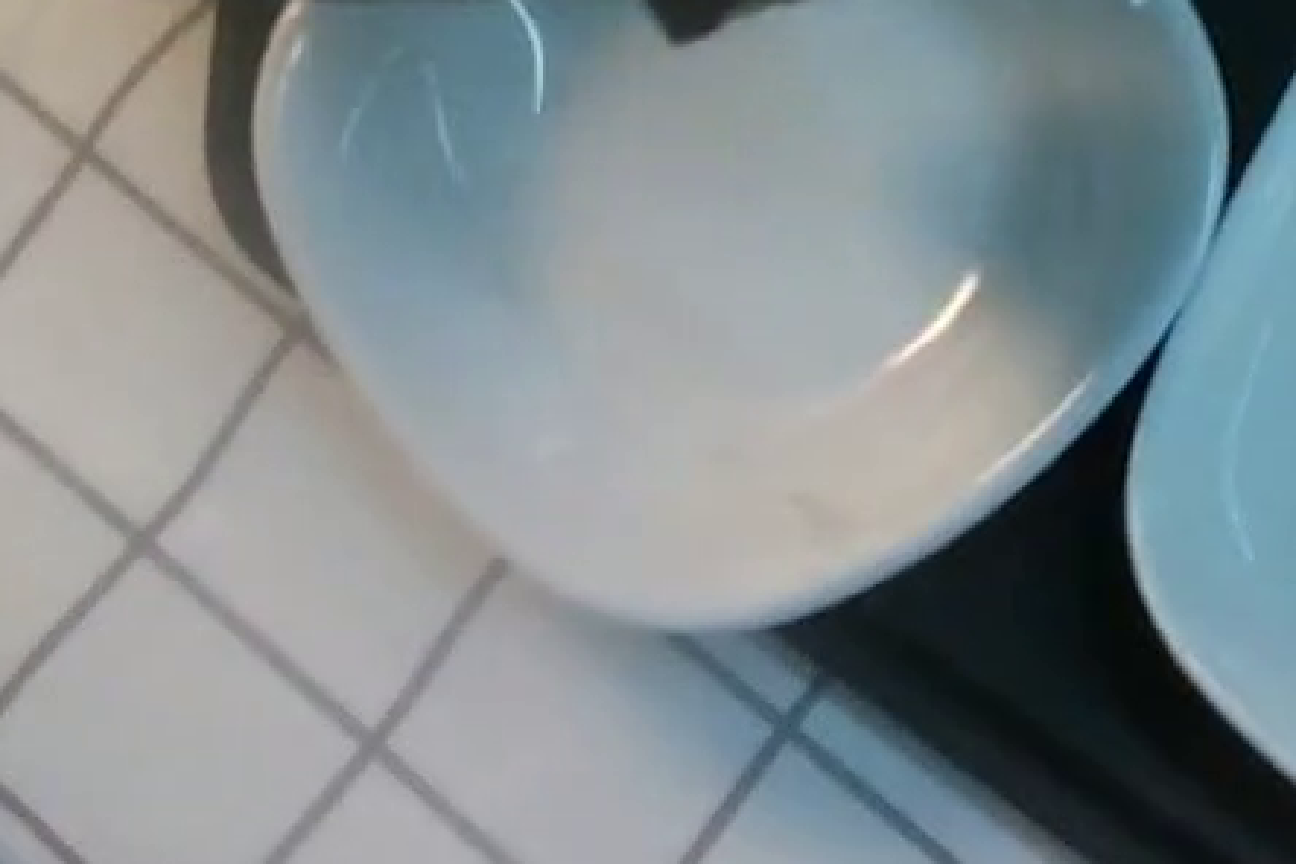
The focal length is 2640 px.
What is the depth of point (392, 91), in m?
0.39
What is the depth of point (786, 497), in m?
0.37
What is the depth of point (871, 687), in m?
0.37
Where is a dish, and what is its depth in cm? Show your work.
Position in the image: (739, 287)
Edges: (338, 361), (1228, 140)
Size in the image = sqrt((1228 - 338)^2 + (361 - 140)^2) = 917 px
Physical size: about 12.8 cm
Distance from the camera = focal length * physical size / size in the image = 2640 * 12.8 / 917 = 36.9 cm
